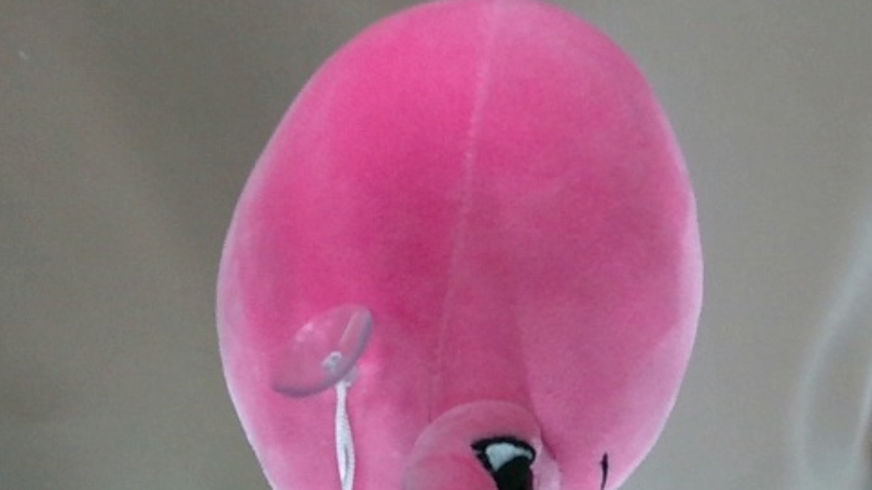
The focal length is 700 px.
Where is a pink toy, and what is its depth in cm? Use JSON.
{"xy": [462, 257], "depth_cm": 15.9}
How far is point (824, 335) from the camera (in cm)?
63.5
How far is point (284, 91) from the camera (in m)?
0.481
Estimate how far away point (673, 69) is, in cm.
47.6
